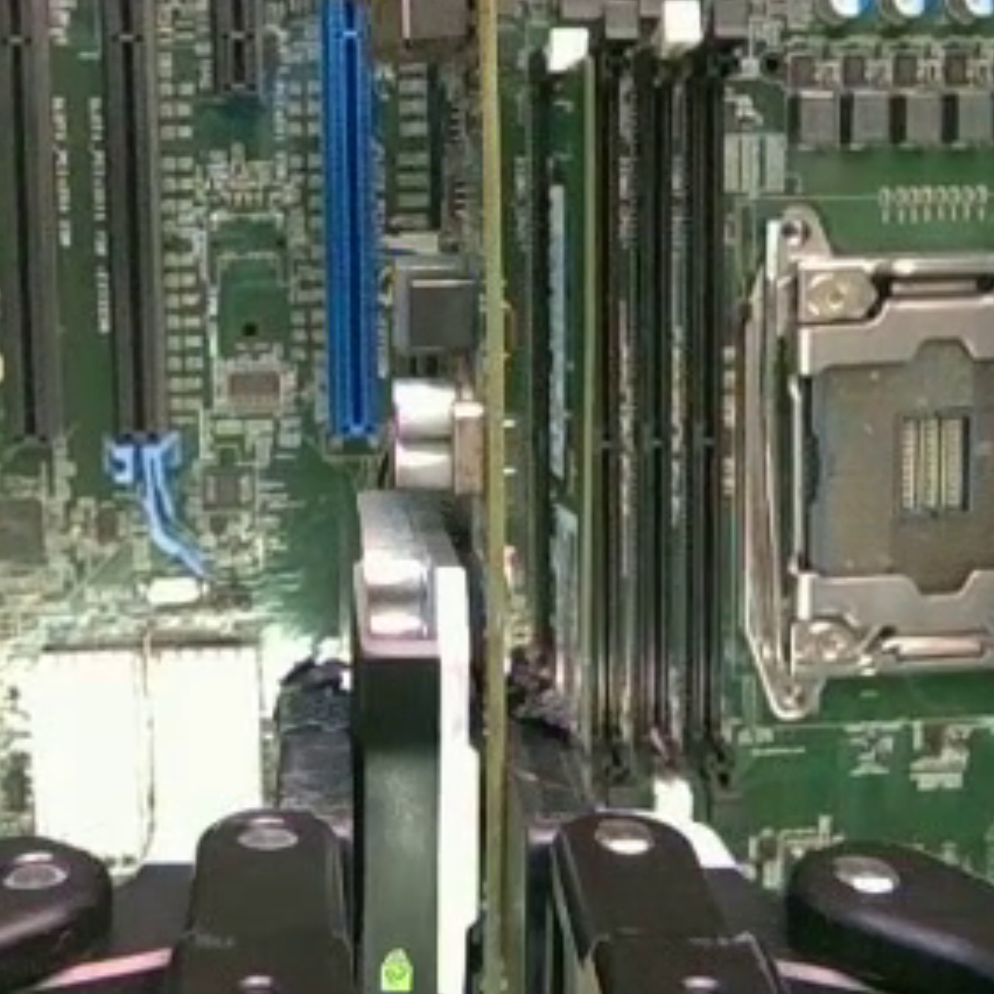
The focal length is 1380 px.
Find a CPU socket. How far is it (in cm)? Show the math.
Position in the image: (929, 397)
Opposite edges: (931, 257), (931, 670)
Apparent span = 670 − 257 = 413 px
True span ≈ 8.3 cm
Depth = focal length × true span ÷ apparent span = 1380 × 8.3 ÷ 413 = 27.7 cm
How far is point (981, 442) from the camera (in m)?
0.274
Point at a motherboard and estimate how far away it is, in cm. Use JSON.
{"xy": [929, 519], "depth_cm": 27.5}
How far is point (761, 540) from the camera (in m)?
0.273
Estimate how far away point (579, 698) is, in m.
0.263
